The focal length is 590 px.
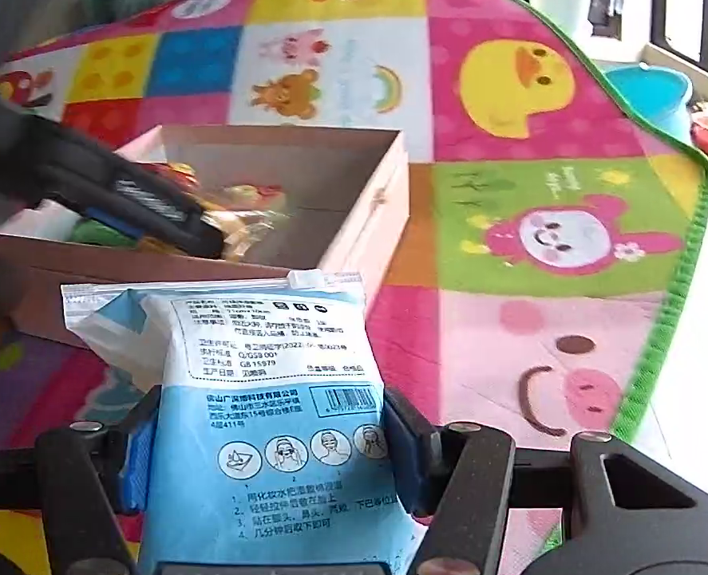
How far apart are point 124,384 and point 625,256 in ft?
1.043

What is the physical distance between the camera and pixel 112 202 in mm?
201

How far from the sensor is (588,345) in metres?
0.304

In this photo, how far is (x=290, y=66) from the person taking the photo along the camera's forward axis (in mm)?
570

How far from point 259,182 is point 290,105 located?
0.155m

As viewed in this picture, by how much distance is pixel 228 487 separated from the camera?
10.6 centimetres

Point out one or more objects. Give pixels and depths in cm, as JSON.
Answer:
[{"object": "play mat", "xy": [543, 165], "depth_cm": 48.7}, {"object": "blue-and-white pouch", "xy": [264, 404], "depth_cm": 11.8}]

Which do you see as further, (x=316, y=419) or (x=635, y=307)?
(x=635, y=307)

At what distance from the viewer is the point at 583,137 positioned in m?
0.510

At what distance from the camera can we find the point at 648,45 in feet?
10.472

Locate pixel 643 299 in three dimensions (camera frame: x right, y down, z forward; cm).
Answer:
(17.7, 0.9, 33.2)

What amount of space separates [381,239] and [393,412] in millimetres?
233

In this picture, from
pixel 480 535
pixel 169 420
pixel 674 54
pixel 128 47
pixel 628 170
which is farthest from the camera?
pixel 674 54

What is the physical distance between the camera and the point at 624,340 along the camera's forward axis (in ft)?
1.001

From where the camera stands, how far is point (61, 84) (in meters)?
0.595

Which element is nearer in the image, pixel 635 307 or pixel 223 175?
pixel 635 307

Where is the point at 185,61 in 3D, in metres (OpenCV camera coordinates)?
(-0.176, -0.242, 0.587)

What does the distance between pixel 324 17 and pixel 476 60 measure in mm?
171
